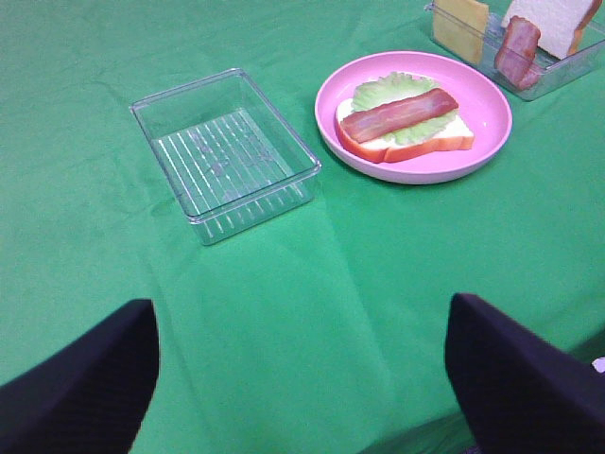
Input: Tell me whether the jaws would still fall short of the ham near (364, 125) once pushed 0.8 metres along their axis.
A) Yes
B) No
Output: B
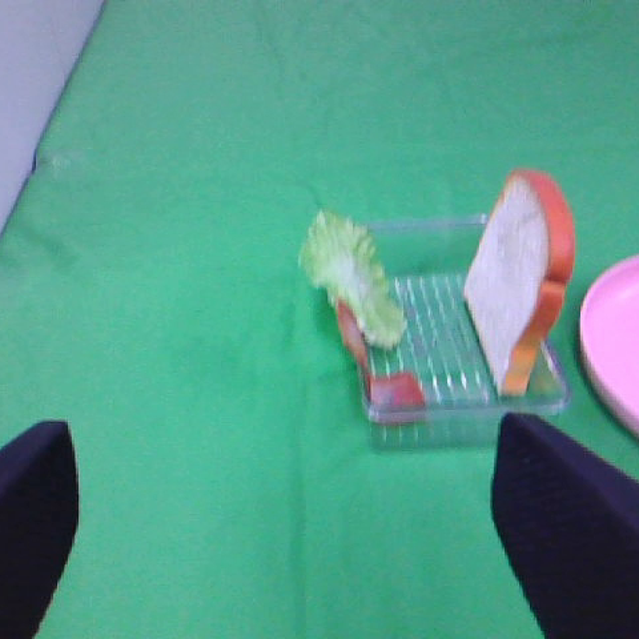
Input: Tell me whether the jaws would still fall short of the bread near (519, 272) once pushed 0.7 metres along their axis.
A) No
B) Yes
Output: A
